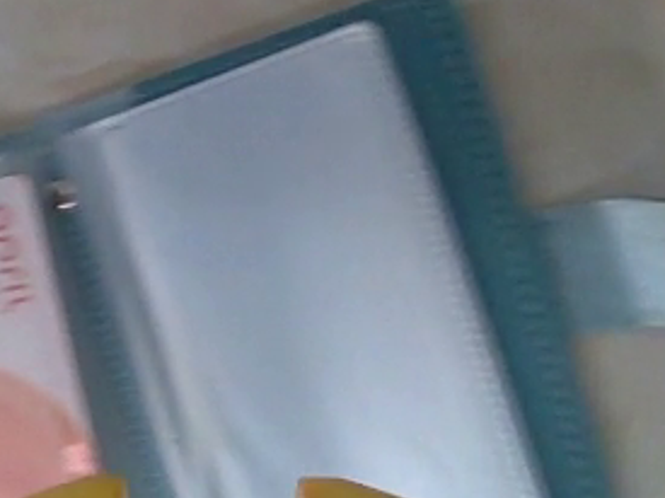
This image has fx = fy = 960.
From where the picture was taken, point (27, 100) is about 0.17 m away.
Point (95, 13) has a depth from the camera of 0.17 m.
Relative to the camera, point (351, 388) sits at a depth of 0.17 m.
